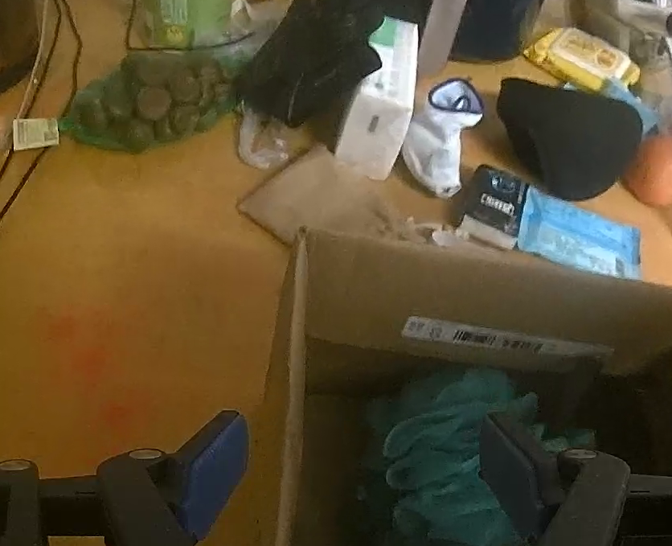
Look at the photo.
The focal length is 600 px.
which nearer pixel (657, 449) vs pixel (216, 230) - Pixel (657, 449)
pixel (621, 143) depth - 50.8cm
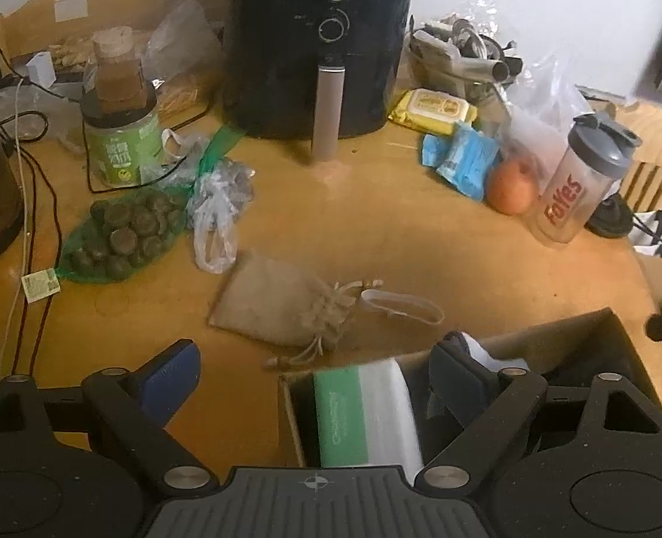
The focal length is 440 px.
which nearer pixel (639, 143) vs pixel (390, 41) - Pixel (639, 143)
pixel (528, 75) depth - 60.8cm
